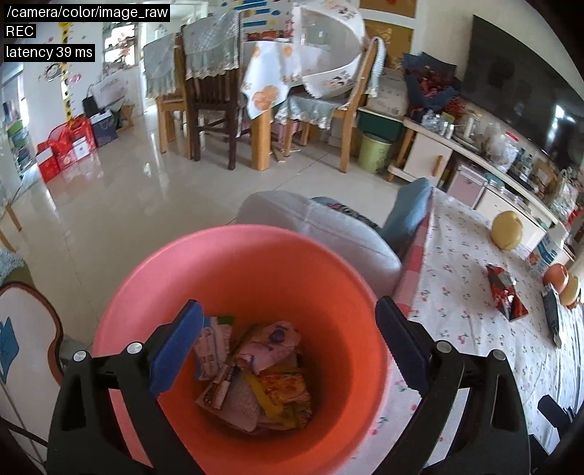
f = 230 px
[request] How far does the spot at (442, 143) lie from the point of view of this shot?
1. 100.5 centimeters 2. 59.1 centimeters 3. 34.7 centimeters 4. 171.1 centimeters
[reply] 1. 100.5 centimeters
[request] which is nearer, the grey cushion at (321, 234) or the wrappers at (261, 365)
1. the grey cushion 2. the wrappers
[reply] 2. the wrappers
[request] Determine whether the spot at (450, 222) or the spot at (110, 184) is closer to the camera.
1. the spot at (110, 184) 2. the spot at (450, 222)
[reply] 2. the spot at (450, 222)
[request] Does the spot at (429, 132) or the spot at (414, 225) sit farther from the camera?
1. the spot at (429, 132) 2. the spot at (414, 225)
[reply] 1. the spot at (429, 132)
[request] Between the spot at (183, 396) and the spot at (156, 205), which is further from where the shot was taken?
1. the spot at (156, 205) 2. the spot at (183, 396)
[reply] 1. the spot at (156, 205)
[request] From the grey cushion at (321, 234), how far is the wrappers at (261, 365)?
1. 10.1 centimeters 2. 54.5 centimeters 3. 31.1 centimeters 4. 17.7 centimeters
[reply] 4. 17.7 centimeters
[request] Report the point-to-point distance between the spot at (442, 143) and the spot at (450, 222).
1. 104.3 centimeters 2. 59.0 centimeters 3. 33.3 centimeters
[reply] 1. 104.3 centimeters
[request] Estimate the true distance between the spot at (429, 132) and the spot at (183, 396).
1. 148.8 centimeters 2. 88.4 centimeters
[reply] 1. 148.8 centimeters
